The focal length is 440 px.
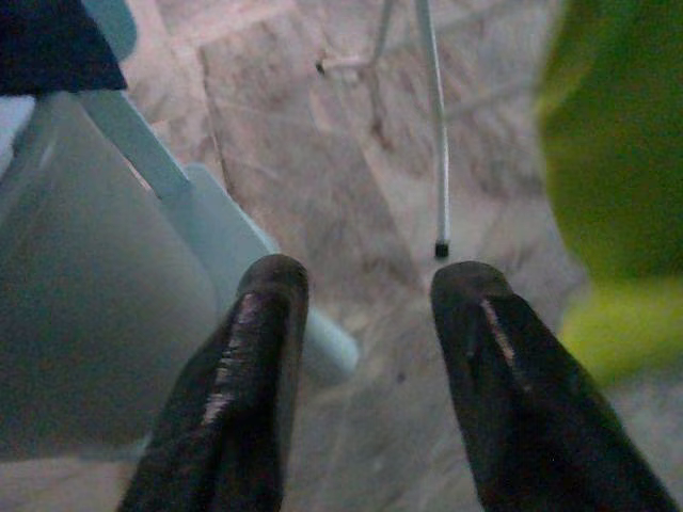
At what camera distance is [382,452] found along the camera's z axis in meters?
0.684

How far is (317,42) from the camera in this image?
1.144 meters

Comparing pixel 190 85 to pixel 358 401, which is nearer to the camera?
pixel 358 401

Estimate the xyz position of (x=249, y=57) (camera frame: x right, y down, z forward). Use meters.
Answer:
(-0.259, -0.535, 1.158)

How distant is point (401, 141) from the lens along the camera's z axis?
94.5 cm

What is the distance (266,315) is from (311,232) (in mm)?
810

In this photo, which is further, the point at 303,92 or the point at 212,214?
the point at 303,92

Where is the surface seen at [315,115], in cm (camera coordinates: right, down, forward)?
(-7.1, -33.0, 101.9)

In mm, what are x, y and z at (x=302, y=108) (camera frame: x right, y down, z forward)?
(-103, -354, 1038)

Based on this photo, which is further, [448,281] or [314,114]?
[314,114]

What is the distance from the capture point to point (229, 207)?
0.588 m

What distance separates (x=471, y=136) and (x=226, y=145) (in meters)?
0.558

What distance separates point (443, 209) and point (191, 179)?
0.437 meters

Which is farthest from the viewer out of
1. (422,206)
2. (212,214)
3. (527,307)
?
(422,206)

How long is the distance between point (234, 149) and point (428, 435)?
2.420 ft

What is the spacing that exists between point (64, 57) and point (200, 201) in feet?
1.165

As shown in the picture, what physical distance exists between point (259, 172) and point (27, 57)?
28.92 inches

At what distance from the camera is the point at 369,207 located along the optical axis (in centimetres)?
88.1

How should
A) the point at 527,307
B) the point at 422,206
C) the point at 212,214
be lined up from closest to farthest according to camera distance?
the point at 527,307
the point at 212,214
the point at 422,206

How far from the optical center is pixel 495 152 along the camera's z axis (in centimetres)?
89.9

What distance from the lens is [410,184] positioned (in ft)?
2.930

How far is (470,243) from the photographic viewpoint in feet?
2.673

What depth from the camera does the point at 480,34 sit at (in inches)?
41.95
